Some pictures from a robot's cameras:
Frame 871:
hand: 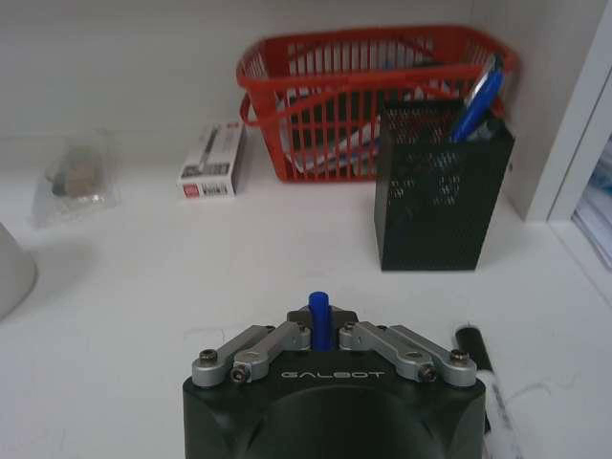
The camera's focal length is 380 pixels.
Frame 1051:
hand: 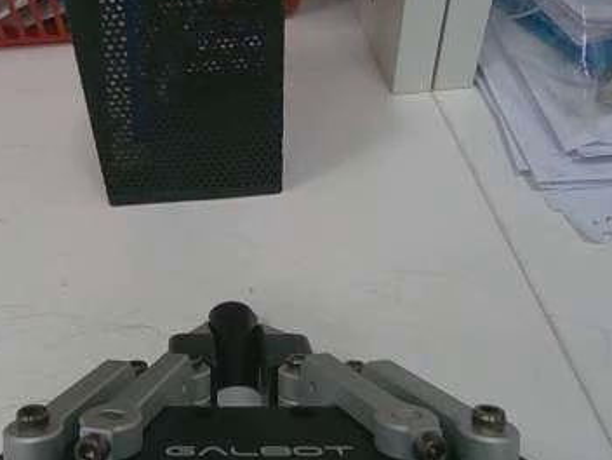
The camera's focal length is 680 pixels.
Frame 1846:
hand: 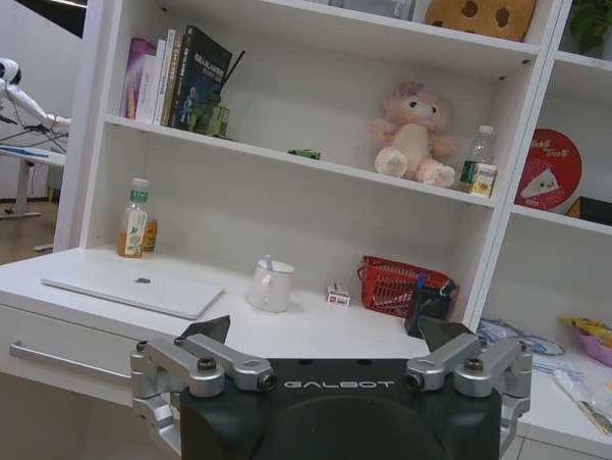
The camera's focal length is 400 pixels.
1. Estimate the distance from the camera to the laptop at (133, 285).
80.4 centimeters
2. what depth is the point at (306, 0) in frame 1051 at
38.7 centimeters
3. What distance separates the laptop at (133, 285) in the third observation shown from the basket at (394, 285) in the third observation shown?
61.2 centimeters
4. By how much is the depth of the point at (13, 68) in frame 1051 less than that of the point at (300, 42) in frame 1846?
78.6 centimeters
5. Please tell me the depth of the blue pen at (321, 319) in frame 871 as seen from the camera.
19.9 centimeters
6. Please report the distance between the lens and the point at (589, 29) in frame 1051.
30.6 centimeters
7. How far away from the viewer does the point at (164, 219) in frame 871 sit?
36.8 centimeters
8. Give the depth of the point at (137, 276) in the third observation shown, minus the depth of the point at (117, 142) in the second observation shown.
61.0 centimeters
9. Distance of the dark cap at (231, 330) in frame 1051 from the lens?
20.9 centimeters
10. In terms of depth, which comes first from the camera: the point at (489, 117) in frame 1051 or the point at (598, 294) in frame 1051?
the point at (598, 294) in frame 1051
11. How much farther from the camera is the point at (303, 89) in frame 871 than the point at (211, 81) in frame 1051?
8.1 centimeters
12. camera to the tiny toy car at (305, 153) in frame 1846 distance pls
99.3 centimeters
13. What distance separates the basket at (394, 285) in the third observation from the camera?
101.3 centimeters
